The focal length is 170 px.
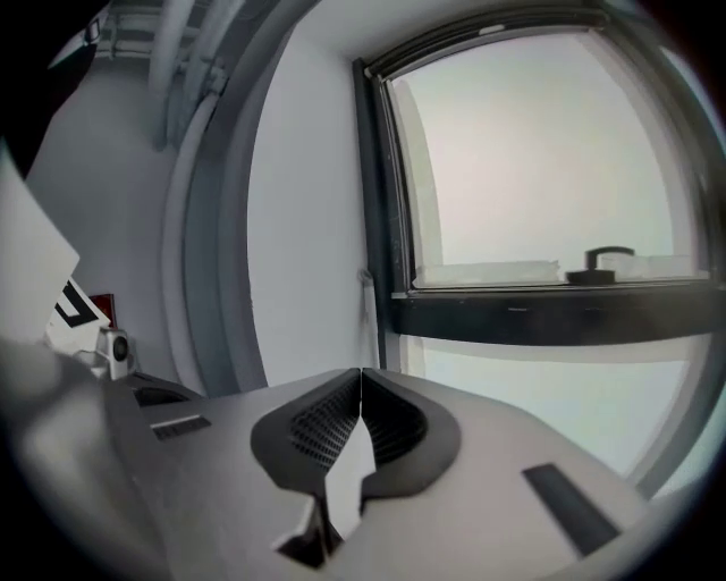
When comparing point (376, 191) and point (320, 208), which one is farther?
point (376, 191)

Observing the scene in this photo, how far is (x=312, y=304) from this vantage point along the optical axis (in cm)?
27.8

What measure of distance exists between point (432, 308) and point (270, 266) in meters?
0.316

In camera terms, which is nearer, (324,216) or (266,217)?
(266,217)

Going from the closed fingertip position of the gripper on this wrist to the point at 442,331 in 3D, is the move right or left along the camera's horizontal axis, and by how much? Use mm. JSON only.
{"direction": "right", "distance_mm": 175}

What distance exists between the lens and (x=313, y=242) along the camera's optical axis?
0.281 m

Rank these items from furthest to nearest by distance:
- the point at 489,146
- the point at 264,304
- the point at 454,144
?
1. the point at 454,144
2. the point at 489,146
3. the point at 264,304

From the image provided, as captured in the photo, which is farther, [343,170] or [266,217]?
[343,170]

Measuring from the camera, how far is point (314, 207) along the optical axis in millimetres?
282

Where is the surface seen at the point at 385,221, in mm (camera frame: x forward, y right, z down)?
(382, 48, -151)

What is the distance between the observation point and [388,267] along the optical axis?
0.385m

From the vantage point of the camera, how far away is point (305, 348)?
26.4 cm

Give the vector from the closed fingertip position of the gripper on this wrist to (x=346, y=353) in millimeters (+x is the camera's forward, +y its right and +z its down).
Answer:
(228, -29, 82)

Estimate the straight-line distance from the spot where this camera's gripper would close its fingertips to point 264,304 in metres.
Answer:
0.171

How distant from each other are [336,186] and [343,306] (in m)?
0.246

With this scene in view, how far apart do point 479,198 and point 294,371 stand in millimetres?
513

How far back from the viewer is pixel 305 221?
269mm

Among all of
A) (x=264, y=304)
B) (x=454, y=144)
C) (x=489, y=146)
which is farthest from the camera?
(x=454, y=144)

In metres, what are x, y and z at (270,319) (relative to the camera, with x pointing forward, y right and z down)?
(0.221, -0.131, 0.046)

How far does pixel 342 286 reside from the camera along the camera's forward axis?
0.332m

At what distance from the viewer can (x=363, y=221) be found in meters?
0.386

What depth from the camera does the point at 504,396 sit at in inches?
11.96

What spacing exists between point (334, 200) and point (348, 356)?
0.319m

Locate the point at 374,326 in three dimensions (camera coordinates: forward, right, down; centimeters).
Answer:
(36.8, 2.3, 8.6)

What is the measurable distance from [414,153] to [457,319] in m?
0.452

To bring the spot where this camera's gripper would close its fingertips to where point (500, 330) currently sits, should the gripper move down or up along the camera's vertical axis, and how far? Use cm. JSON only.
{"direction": "down", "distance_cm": 3.1}

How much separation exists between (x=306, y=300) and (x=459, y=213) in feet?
1.271
